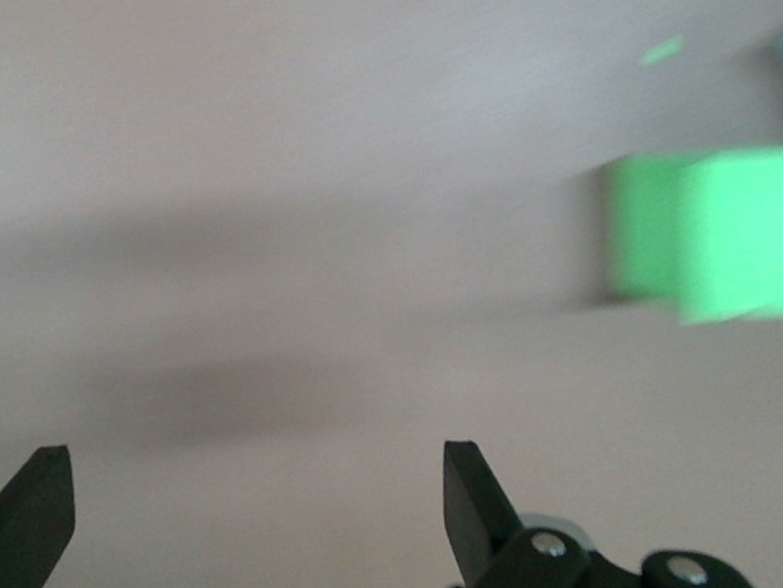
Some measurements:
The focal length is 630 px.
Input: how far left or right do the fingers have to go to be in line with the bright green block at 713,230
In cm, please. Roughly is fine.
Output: Right by 16 cm.
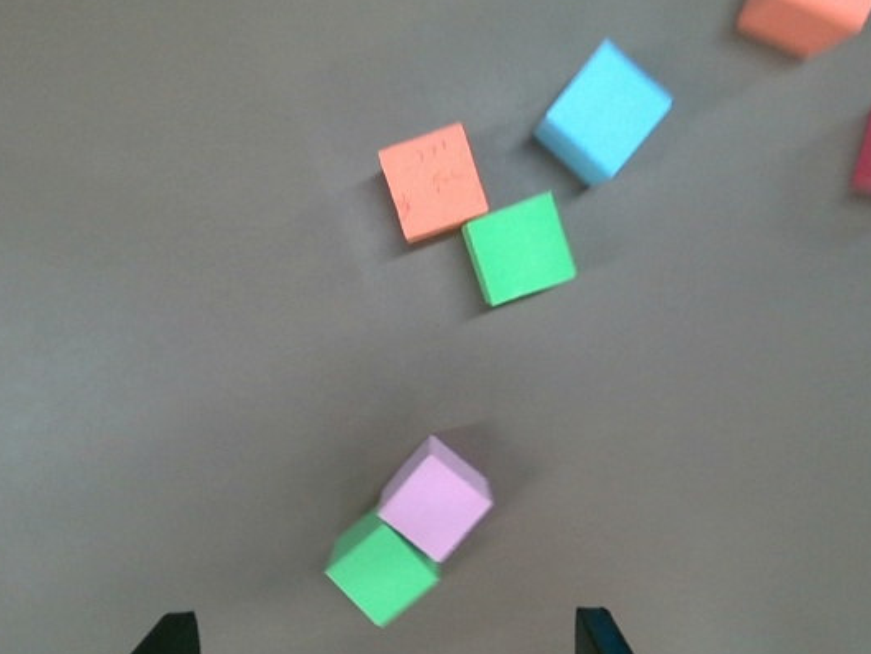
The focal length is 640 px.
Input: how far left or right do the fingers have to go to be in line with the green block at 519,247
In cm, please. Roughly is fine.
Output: Right by 7 cm.
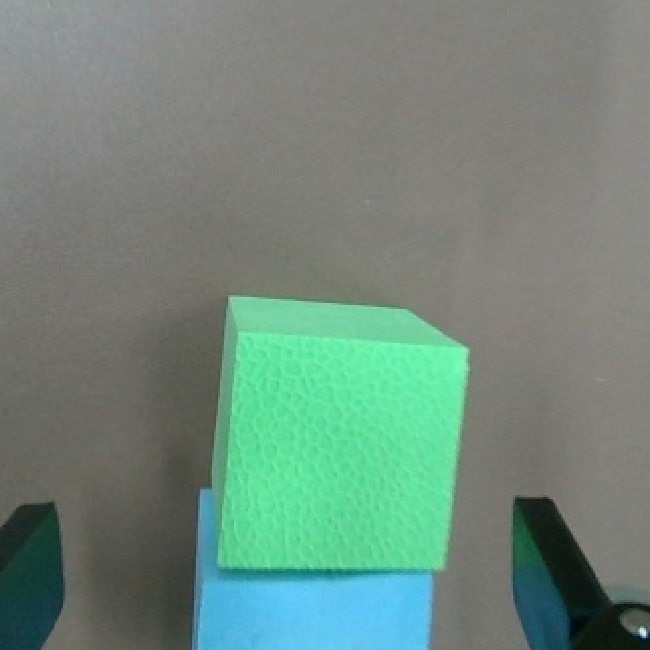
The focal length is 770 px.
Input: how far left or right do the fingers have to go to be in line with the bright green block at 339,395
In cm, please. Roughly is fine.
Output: Right by 1 cm.
